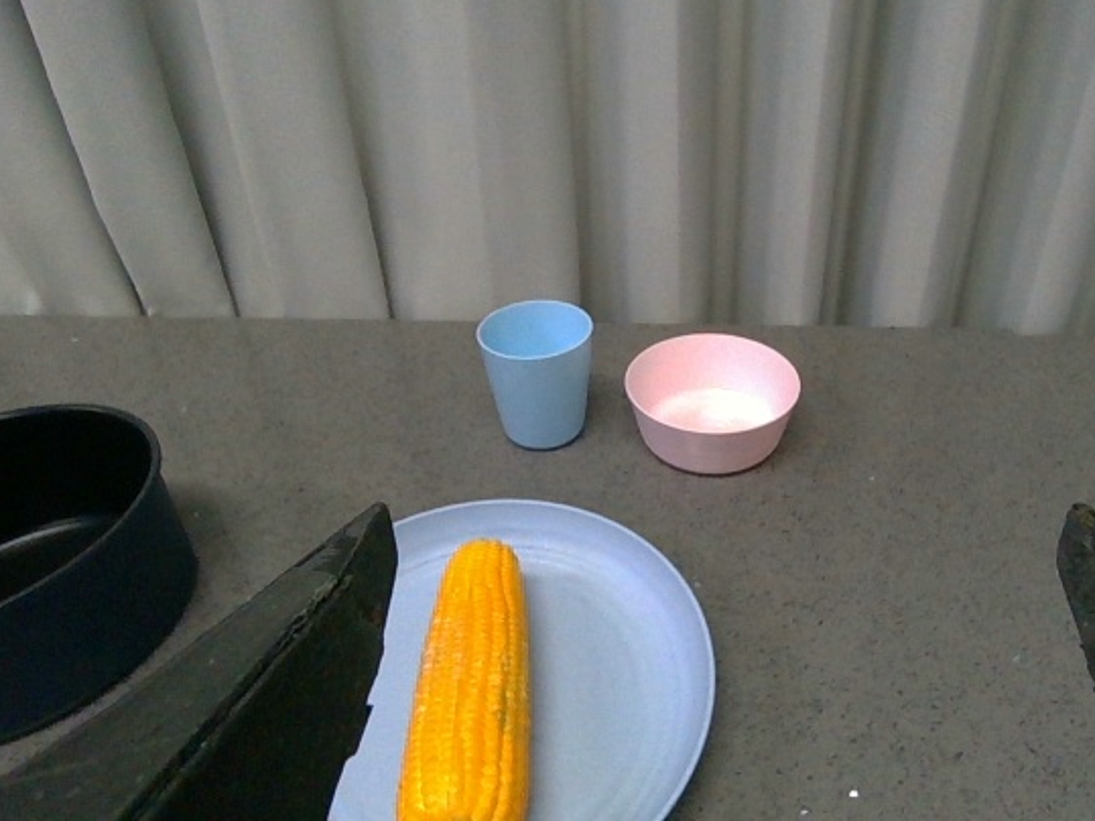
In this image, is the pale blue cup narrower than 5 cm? No.
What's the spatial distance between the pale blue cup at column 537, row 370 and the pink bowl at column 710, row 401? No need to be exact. 15 cm.
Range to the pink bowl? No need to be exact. 61 cm.
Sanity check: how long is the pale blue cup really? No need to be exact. 11 cm.
